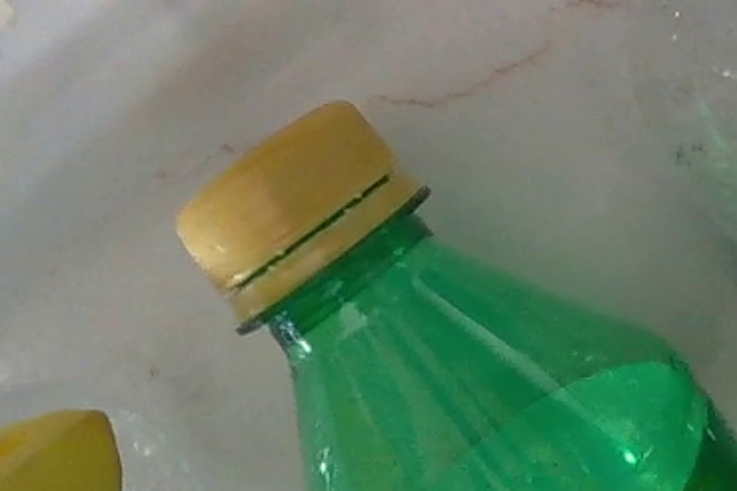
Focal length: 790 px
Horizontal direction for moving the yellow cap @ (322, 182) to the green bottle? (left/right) right
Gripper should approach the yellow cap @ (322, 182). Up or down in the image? up
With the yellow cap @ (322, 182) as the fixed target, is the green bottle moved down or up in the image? up
